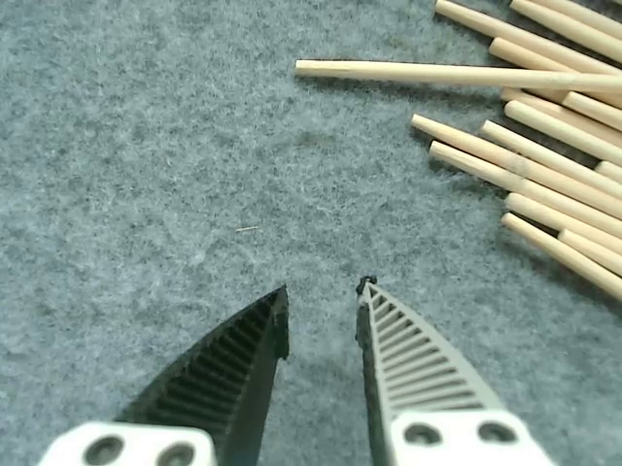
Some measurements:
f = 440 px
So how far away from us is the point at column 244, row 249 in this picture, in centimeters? 14.5 centimeters.
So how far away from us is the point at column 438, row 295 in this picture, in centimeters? 14.0 centimeters.
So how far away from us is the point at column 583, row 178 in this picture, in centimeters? 13.8 centimeters.
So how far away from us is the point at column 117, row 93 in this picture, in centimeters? 15.8 centimeters.
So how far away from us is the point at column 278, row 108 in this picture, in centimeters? 15.3 centimeters.
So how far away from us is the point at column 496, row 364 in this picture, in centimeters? 13.5 centimeters.
